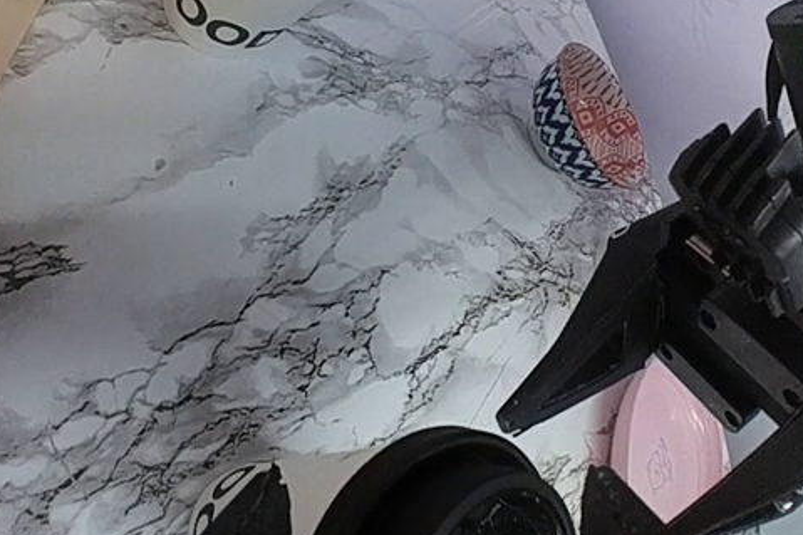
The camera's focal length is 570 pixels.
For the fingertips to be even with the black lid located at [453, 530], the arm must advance 6 mm.
